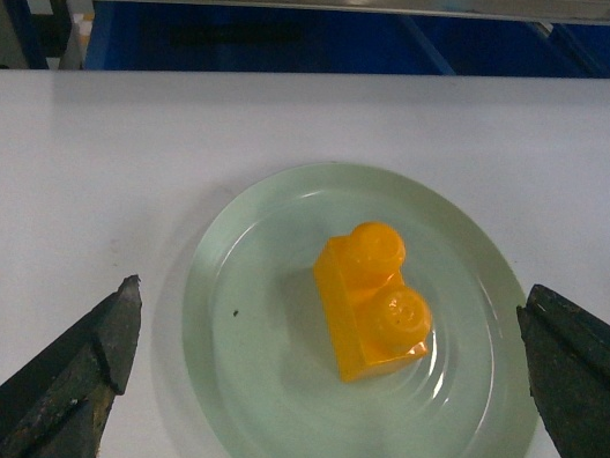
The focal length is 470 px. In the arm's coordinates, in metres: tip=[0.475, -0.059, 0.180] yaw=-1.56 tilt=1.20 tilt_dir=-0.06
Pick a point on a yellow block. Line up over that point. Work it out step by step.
Yellow block: pixel (371, 304)
Going straight down, the gripper lands at: (267, 441)
Offset right in the image ≈ 0.040 m
Offset up in the image ≈ 0.046 m
Image right, in the arm's axes = (cos(yaw), sin(yaw)) = (cos(-1.56), sin(-1.56)) = (0.011, -1.000)
Image up, in the arm's axes = (-sin(yaw), cos(yaw)) = (1.000, 0.011)
Move = offset right · image right + offset up · image up = 0.040 · (0.011, -1.000) + 0.046 · (1.000, 0.011) = (0.046, -0.039) m
New position = tip + move = (0.475, -0.059) + (0.046, -0.039) = (0.521, -0.098) m
Distance to move = √(0.046² + (-0.039)²) = 0.060 m
Lined up to begin with (within 0.02 m)? 0.060 ≥ 0.02, so no
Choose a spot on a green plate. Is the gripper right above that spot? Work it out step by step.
Green plate: pixel (253, 379)
Going straight down, the gripper lands at: (267, 441)
Offset right in the image ≈ -0.007 m
Offset up in the image ≈ 0.026 m
Image right, in the arm's axes = (cos(yaw), sin(yaw)) = (cos(-1.56), sin(-1.56)) = (0.011, -1.000)
Image up, in the arm's axes = (-sin(yaw), cos(yaw)) = (1.000, 0.011)
Move = offset right · image right + offset up · image up = -0.007 · (0.011, -1.000) + 0.026 · (1.000, 0.011) = (0.026, 0.007) m
New position = tip + move = (0.475, -0.059) + (0.026, 0.007) = (0.501, -0.052) m
Distance to move = √(0.026² + 0.007²) = 0.027 m
Lined up (within 0.02 m)? 0.027 ≥ 0.02, so no
